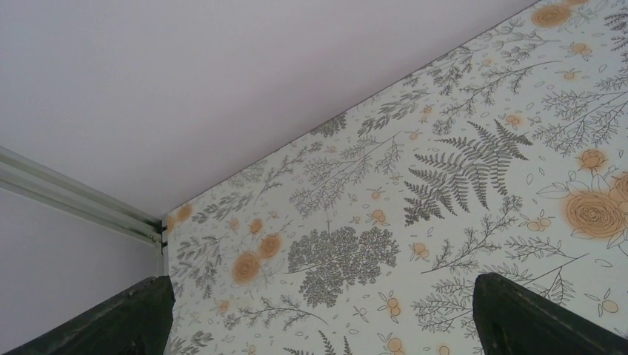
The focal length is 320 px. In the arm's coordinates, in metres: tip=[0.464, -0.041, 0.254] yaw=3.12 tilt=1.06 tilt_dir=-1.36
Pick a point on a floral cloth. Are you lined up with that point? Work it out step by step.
Floral cloth: pixel (456, 183)
Spot straight below the gripper: (428, 351)
Gap right in the picture ≈ 0.059 m
Gap up in the picture ≈ 0.158 m
Picture right, in the arm's axes = (cos(yaw), sin(yaw)) = (cos(3.12), sin(3.12)) = (-1.000, 0.022)
Picture up, in the arm's axes = (-sin(yaw), cos(yaw)) = (-0.022, -1.000)
Move = gap right × picture right + gap up × picture up = 0.059 × (-1.000, 0.022) + 0.158 × (-0.022, -1.000) = (-0.062, -0.157) m
New position = tip + move = (0.464, -0.041) + (-0.062, -0.157) = (0.402, -0.198) m
Length of the move = √((-0.062)² + (-0.157)²) = 0.169 m
Lined up (within 0.02 m)? 0.169 ≥ 0.02, so no
